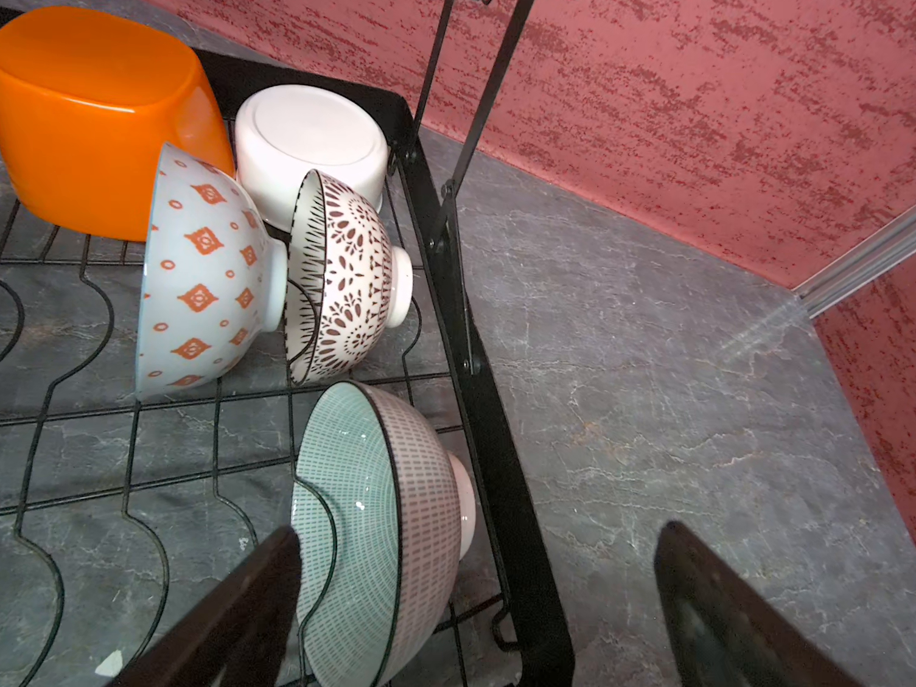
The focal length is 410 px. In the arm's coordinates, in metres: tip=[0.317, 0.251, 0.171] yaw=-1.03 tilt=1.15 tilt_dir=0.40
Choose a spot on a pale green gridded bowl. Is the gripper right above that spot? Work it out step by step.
Pale green gridded bowl: at (356, 624)
Spot straight below the gripper: (418, 584)
Gap right in the image ≈ -0.012 m
Gap up in the image ≈ -0.007 m
Image right, in the arm's axes = (cos(yaw), sin(yaw)) = (cos(-1.03), sin(-1.03)) = (0.515, -0.857)
Image up, in the arm's axes = (-sin(yaw), cos(yaw)) = (0.857, 0.515)
Move = gap right × image right + gap up × image up = -0.012 × (0.515, -0.857) + (-0.007) × (0.857, 0.515) = (-0.012, 0.007) m
New position = tip + move = (0.317, 0.251) + (-0.012, 0.007) = (0.305, 0.258) m
Length of the move = √((-0.012)² + 0.007²) = 0.014 m
Lined up (within 0.02 m)? 0.014 < 0.02, so yes
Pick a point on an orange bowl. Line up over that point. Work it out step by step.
Orange bowl: at (97, 86)
Spot straight below the gripper: (418, 584)
Gap right in the image ≈ -0.182 m
Gap up in the image ≈ 0.198 m
Image right, in the arm's axes = (cos(yaw), sin(yaw)) = (cos(-1.03), sin(-1.03)) = (0.515, -0.857)
Image up, in the arm's axes = (-sin(yaw), cos(yaw)) = (0.857, 0.515)
Move = gap right × image right + gap up × image up = -0.182 × (0.515, -0.857) + 0.198 × (0.857, 0.515) = (0.076, 0.258) m
New position = tip + move = (0.317, 0.251) + (0.076, 0.258) = (0.393, 0.509) m
Length of the move = √(0.076² + 0.258²) = 0.269 m
Lined up already (within 0.02 m)? 0.269 ≥ 0.02, so no
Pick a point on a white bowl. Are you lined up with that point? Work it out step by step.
White bowl: at (300, 129)
Spot straight below the gripper: (418, 584)
Gap right in the image ≈ -0.098 m
Gap up in the image ≈ 0.251 m
Image right, in the arm's axes = (cos(yaw), sin(yaw)) = (cos(-1.03), sin(-1.03)) = (0.515, -0.857)
Image up, in the arm's axes = (-sin(yaw), cos(yaw)) = (0.857, 0.515)
Move = gap right × image right + gap up × image up = -0.098 × (0.515, -0.857) + 0.251 × (0.857, 0.515) = (0.165, 0.213) m
New position = tip + move = (0.317, 0.251) + (0.165, 0.213) = (0.482, 0.464) m
Length of the move = √(0.165² + 0.213²) = 0.269 m
Lined up (within 0.02 m)? 0.269 ≥ 0.02, so no
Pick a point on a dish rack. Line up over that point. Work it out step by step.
Dish rack: at (56, 484)
Spot straight below the gripper: (418, 584)
Gap right in the image ≈ -0.162 m
Gap up in the image ≈ 0.046 m
Image right, in the arm's axes = (cos(yaw), sin(yaw)) = (cos(-1.03), sin(-1.03)) = (0.515, -0.857)
Image up, in the arm's axes = (-sin(yaw), cos(yaw)) = (0.857, 0.515)
Move = gap right × image right + gap up × image up = -0.162 × (0.515, -0.857) + 0.046 × (0.857, 0.515) = (-0.044, 0.163) m
New position = tip + move = (0.317, 0.251) + (-0.044, 0.163) = (0.273, 0.414) m
Length of the move = √((-0.044)² + 0.163²) = 0.169 m
Lined up already (within 0.02 m)? 0.169 ≥ 0.02, so no
